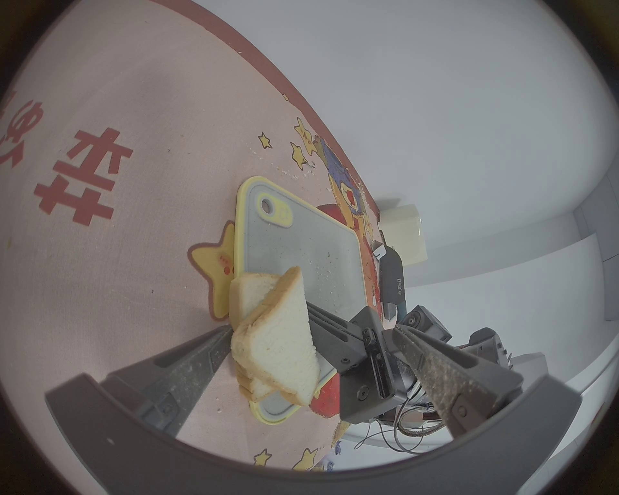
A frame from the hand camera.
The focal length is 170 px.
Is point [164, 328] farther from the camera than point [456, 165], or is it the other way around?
point [456, 165]
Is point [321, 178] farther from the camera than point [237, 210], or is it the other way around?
point [321, 178]
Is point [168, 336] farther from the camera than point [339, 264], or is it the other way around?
point [339, 264]
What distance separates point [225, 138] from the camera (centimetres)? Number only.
11.6
